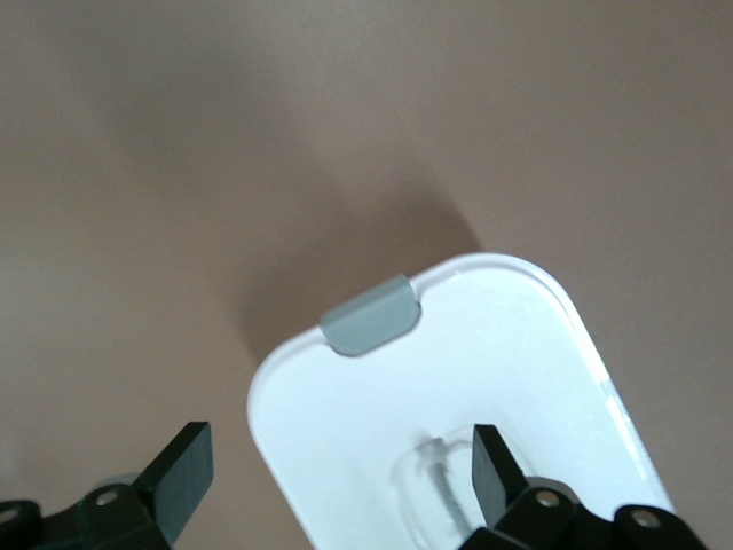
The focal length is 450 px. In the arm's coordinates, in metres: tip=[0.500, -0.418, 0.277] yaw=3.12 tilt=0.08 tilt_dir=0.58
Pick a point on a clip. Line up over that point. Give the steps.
Clip: pixel (367, 314)
Going straight down, the gripper lands at: (367, 351)
Gap right in the image ≈ 0.000 m
Gap up in the image ≈ 0.024 m
Image right, in the arm's axes = (cos(yaw), sin(yaw)) = (cos(3.12), sin(3.12)) = (-1.000, 0.022)
Image up, in the arm's axes = (-sin(yaw), cos(yaw)) = (-0.022, -1.000)
Move = gap right × image right + gap up × image up = 0.000 × (-1.000, 0.022) + 0.024 × (-0.022, -1.000) = (-0.001, -0.024) m
New position = tip + move = (0.500, -0.418) + (-0.001, -0.024) = (0.499, -0.442) m
Distance to move = √((-0.001)² + (-0.024)²) = 0.024 m
Lined up to begin with (within 0.02 m)? 0.024 ≥ 0.02, so no
